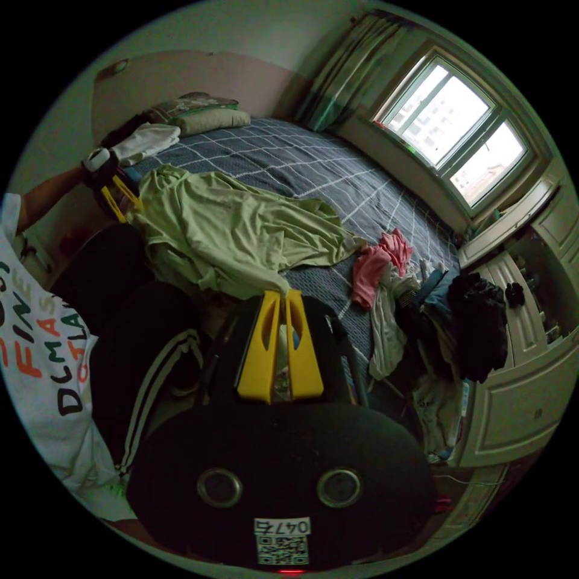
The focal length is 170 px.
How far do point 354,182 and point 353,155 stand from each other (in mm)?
894

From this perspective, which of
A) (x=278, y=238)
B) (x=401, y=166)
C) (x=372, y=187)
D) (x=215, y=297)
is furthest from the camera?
(x=401, y=166)

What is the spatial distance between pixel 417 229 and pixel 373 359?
4.593 ft

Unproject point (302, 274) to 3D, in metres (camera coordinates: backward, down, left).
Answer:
(-0.555, -0.066, -0.038)

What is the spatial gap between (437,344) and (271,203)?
2.747ft

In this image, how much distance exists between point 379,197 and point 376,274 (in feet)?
3.27

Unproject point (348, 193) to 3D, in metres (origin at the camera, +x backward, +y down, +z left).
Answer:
(-0.954, -0.653, -0.377)

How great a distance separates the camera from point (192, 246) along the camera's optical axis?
41.0 centimetres

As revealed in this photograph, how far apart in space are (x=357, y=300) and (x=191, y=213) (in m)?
0.64

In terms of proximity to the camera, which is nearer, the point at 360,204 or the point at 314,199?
the point at 314,199

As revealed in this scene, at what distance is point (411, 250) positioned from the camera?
85.3 centimetres

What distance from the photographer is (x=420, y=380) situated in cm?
53.0

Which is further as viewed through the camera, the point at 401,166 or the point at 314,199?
the point at 401,166

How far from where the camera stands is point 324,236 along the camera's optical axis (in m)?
0.66

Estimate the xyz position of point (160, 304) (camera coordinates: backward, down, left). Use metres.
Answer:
(-0.276, 0.020, 0.257)

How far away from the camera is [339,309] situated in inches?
22.04

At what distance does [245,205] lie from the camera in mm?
560

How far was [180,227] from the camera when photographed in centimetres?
42.7

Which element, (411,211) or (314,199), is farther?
(411,211)

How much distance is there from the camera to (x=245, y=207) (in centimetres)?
55.6

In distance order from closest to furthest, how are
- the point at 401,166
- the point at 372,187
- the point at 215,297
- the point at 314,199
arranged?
the point at 215,297 < the point at 314,199 < the point at 372,187 < the point at 401,166

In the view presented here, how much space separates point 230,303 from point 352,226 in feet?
2.35

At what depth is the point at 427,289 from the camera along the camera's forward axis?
1.800 ft
